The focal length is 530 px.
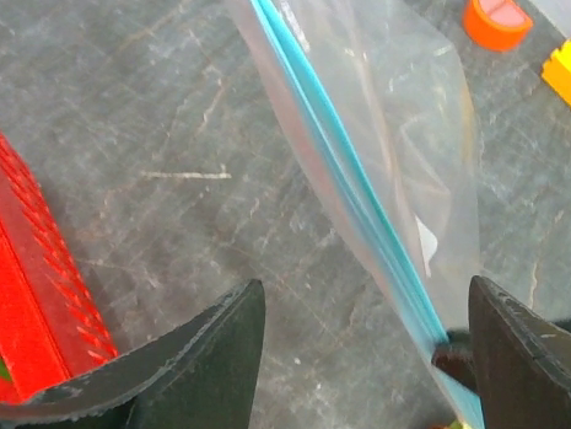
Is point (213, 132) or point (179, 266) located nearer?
point (179, 266)

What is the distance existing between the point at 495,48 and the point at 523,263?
0.691 feet

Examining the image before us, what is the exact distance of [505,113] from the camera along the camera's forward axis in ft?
1.53

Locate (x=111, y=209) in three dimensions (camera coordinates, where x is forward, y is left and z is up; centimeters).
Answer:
(43.9, 13.3, 0.4)

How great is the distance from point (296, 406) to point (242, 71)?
28.2cm

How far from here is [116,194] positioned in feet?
1.45

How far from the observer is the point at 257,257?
0.43 metres

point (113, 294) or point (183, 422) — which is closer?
point (183, 422)

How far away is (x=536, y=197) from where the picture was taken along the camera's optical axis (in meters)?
0.44

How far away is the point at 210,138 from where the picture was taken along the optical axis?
45.8 cm

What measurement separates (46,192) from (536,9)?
1.573 ft

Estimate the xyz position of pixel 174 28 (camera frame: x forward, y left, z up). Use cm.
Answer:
(49.2, 9.5, 16.3)

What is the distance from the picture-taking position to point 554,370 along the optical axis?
0.08 m

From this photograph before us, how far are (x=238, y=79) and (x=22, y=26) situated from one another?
18.6 centimetres

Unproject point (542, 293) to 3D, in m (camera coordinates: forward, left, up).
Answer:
(0.413, -0.213, -0.065)

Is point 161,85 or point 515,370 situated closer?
point 515,370

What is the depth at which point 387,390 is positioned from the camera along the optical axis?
392mm

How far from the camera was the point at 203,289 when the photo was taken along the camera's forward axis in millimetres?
418

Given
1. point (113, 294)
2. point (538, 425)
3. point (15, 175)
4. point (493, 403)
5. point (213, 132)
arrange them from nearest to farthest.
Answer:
point (538, 425)
point (493, 403)
point (15, 175)
point (113, 294)
point (213, 132)

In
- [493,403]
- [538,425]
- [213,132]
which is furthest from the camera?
[213,132]

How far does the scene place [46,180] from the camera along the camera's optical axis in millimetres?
446

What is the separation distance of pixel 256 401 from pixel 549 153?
329 mm

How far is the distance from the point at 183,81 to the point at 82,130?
0.09 m
